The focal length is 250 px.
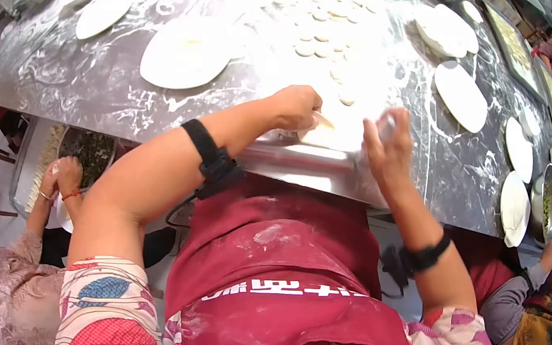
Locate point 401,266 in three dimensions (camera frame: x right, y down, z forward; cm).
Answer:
(19.5, 14.3, 32.2)

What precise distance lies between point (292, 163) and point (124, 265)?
261 mm

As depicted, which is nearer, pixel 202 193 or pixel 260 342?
pixel 260 342

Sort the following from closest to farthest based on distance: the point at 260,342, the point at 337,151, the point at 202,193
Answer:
the point at 260,342, the point at 202,193, the point at 337,151

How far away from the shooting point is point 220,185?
0.314 meters

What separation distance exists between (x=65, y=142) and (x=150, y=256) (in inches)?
33.17

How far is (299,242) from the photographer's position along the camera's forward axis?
0.365 meters

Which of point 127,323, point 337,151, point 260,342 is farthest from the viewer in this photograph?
point 337,151

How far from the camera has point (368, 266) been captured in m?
0.402

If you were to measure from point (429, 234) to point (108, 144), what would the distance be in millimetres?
858

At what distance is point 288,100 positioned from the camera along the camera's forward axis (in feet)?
0.977

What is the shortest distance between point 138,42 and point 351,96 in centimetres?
45.4

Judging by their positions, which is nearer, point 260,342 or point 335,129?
point 260,342

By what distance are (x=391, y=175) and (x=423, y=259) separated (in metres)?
0.134

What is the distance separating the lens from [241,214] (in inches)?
16.56

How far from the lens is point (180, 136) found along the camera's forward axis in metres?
0.227

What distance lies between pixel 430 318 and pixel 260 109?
369 mm

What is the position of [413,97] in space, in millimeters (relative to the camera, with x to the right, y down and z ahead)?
(291, -159, 439)

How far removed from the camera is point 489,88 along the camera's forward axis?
48.3 cm

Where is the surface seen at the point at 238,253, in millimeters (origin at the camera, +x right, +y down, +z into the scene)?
(-57, 122, 352)

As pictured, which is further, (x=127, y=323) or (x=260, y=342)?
(x=260, y=342)

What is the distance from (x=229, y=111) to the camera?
0.848 feet

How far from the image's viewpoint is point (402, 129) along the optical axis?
0.283 m
